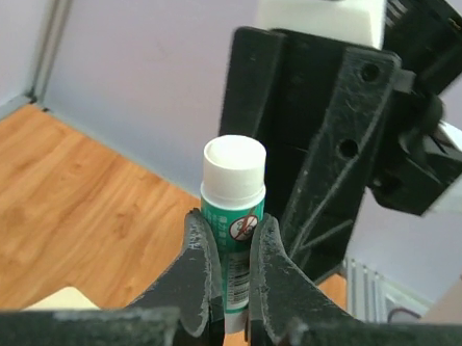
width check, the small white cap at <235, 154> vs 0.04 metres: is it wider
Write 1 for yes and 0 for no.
0
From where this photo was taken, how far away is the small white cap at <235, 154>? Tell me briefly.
Looks like 0.12 metres.
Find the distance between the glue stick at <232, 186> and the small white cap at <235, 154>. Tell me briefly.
approx 0.01 metres
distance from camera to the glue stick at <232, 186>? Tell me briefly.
Close to 0.12 metres.
